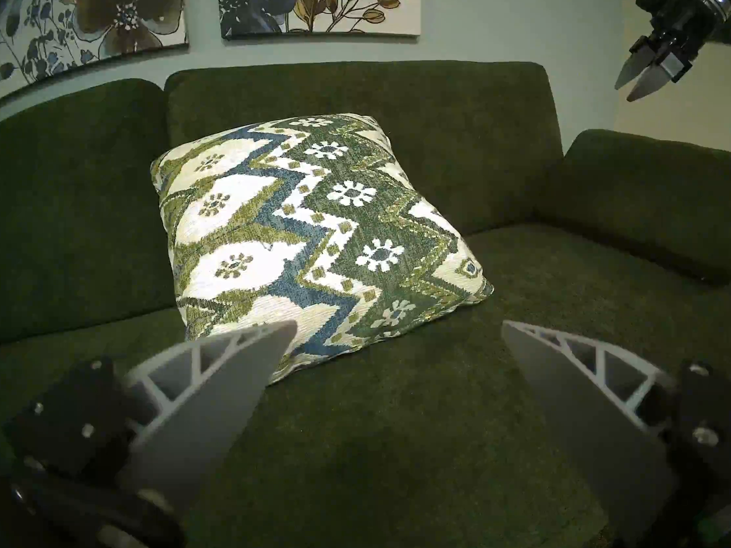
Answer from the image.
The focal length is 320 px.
The horizontal direction the pillow at (295, 218) must move in the image to reach the plain dark green cushion at (682, 205) is right.
Relative to the pillow at (295, 218), the plain dark green cushion at (682, 205) in camera depth is farther.
